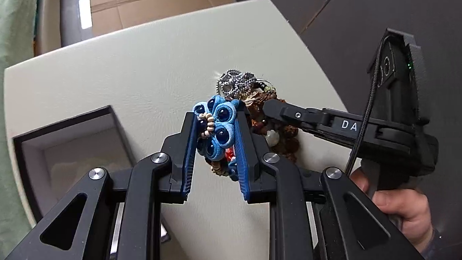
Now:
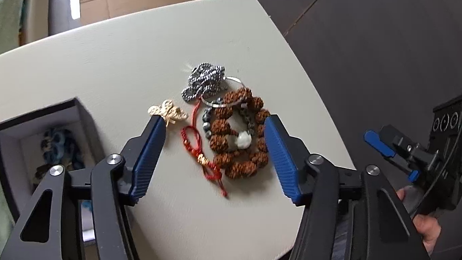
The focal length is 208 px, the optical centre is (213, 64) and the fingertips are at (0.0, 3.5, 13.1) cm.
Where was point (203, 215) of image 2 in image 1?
[234, 215]
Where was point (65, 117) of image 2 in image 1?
[97, 126]
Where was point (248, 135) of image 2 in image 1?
[277, 135]
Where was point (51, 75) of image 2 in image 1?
[74, 84]
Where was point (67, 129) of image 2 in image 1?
[97, 137]
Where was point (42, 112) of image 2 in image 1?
[73, 121]
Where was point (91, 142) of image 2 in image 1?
[126, 148]
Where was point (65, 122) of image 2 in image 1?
[96, 130]
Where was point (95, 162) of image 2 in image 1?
[131, 164]
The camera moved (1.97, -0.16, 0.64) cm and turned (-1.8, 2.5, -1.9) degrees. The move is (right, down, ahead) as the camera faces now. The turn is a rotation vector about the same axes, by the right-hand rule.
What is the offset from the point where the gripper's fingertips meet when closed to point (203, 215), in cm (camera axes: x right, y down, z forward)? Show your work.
In image 1: (234, 215)
Lens distortion: too large to triangulate
Estimated depth ≈ 17.1 cm
Right of the camera ≈ -1.0 cm
Down from the camera ≈ 15.5 cm
Offset = (right, down, depth) - fingertips = (-1.0, 15.5, 17.1) - (0.0, 3.5, 13.1) = (-1.0, 12.0, 4.0) cm
Between the fingers? no
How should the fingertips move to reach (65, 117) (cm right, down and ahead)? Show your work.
In image 1: (97, 126)
Lens distortion: too large to triangulate
Estimated depth ≈ 15.2 cm
Right of the camera ≈ -13.8 cm
Down from the camera ≈ 4.9 cm
Offset = (right, down, depth) - fingertips = (-13.8, 4.9, 15.2) - (0.0, 3.5, 13.1) = (-13.8, 1.4, 2.1) cm
Between the fingers? no
